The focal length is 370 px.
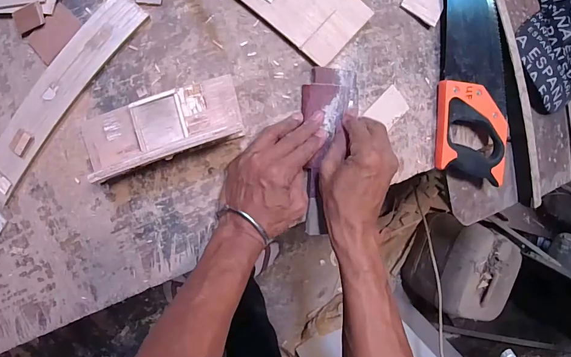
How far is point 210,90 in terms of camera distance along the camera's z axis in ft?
1.302

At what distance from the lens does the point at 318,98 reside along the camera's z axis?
423 millimetres

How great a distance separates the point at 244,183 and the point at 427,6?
0.341 meters

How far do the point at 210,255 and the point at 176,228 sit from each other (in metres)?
0.072

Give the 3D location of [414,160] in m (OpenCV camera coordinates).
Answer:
(0.172, -0.027, 0.481)

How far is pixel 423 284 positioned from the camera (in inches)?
45.92

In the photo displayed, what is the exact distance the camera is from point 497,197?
538mm

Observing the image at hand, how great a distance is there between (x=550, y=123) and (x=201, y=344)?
621mm

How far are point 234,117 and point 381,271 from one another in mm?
227

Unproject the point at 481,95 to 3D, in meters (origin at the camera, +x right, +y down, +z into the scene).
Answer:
(0.264, -0.122, 0.454)

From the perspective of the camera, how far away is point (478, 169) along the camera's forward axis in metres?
0.480

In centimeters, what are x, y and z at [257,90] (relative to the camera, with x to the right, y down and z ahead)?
(-3.2, -10.1, 42.0)

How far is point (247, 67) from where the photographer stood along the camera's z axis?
1.354 ft

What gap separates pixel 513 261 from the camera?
0.996 m

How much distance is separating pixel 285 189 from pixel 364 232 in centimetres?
9.1

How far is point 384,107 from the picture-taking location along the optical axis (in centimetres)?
45.5

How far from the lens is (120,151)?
1.254ft

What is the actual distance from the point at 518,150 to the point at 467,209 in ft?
0.431
